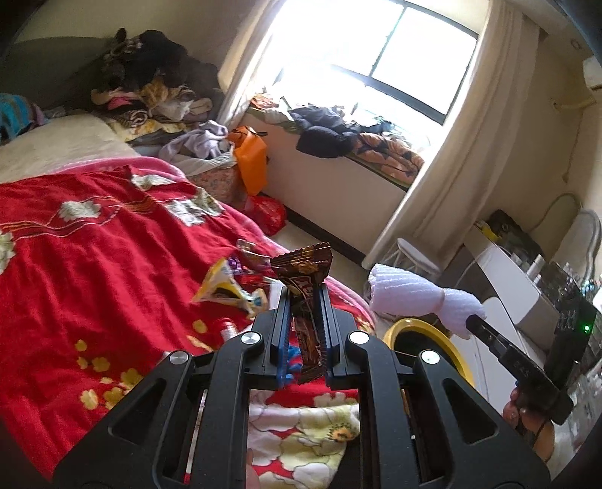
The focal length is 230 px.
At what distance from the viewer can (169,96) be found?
3.819ft

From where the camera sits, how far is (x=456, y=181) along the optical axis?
1167 mm

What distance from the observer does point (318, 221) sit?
1739 mm

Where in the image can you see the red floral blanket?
(94, 245)

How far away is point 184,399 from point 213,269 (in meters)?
0.265

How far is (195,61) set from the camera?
129.6cm

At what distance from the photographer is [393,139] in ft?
4.564

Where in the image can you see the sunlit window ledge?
[380,170]

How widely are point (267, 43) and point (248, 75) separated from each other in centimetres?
31.5

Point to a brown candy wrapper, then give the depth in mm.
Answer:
[303,271], 114 mm

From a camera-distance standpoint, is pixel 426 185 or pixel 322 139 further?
pixel 322 139

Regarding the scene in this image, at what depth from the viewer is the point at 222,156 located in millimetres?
1342

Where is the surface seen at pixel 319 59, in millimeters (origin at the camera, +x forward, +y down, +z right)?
(1904, -1905, 192)

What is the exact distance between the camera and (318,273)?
114 mm

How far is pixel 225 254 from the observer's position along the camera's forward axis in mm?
385

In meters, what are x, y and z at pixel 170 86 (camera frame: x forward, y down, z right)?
(1.118, -1.023, -0.874)

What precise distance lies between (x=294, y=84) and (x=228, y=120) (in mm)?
878

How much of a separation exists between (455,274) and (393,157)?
2.974 ft

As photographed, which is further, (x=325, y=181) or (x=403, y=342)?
(x=325, y=181)

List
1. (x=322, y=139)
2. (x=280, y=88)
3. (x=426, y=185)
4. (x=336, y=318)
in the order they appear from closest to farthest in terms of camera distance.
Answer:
(x=336, y=318), (x=426, y=185), (x=322, y=139), (x=280, y=88)
